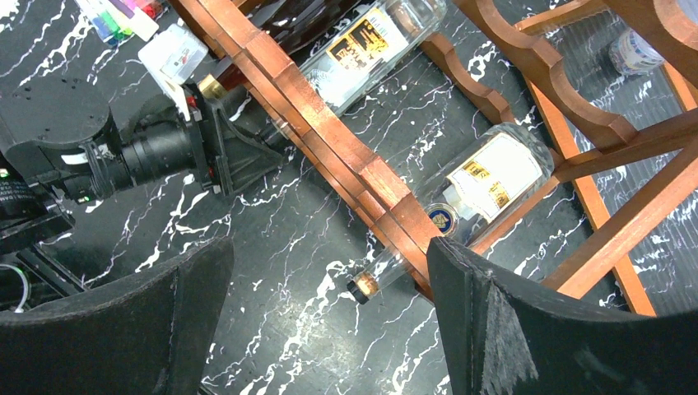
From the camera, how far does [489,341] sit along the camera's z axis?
0.287 ft

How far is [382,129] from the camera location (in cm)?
46.1

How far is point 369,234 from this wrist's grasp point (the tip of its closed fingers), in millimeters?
299

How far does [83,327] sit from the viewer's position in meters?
0.07

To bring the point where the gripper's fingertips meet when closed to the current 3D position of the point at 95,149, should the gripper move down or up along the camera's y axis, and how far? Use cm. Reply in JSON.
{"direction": "up", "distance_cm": 5.7}

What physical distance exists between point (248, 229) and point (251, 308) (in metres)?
0.10

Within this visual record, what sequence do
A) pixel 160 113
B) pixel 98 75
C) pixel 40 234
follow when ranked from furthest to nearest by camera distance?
1. pixel 98 75
2. pixel 160 113
3. pixel 40 234

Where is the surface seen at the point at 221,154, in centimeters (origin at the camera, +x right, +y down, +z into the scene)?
(-12.7, -4.7, 35.3)

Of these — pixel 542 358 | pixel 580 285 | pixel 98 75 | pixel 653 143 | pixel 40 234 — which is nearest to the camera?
pixel 542 358

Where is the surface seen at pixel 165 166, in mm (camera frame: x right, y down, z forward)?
(-174, -33, 335)

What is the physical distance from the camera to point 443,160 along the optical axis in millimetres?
455

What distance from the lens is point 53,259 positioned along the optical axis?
1.467 ft

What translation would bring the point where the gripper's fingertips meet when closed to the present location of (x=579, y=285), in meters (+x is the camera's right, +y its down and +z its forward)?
(0.134, 0.029, 0.044)

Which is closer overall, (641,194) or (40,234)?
(641,194)

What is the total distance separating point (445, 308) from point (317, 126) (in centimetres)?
13.1

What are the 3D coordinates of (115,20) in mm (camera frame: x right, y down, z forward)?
(-311, -240, 469)

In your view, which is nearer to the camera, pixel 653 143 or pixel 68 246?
pixel 653 143

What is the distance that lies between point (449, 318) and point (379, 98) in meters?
0.39

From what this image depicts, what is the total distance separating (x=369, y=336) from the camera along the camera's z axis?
432 mm

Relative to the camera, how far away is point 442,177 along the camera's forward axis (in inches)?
15.10

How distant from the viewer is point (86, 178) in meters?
0.30

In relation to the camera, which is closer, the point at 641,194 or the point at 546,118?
the point at 641,194

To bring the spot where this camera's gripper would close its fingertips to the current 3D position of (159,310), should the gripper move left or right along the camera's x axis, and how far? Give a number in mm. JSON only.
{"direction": "left", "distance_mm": 41}

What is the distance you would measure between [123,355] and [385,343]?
15.40 inches

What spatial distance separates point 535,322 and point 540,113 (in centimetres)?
45.1

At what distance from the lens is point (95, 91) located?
0.27 meters

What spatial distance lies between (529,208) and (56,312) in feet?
1.40
